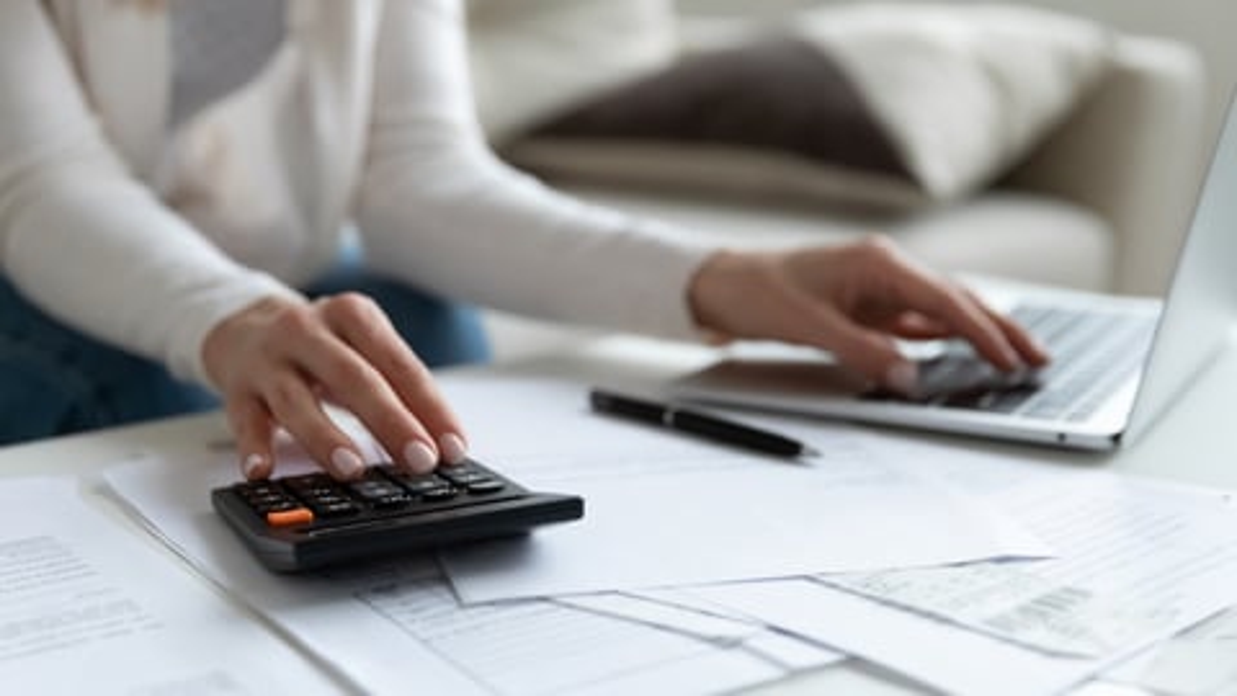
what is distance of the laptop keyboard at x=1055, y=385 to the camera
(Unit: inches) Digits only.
47.6

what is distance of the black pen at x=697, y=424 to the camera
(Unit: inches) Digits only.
45.0

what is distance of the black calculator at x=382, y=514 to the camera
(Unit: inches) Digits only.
37.5

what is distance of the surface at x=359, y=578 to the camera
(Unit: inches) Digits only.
37.4

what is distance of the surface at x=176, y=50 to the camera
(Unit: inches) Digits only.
51.8

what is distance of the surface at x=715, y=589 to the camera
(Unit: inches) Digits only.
37.3

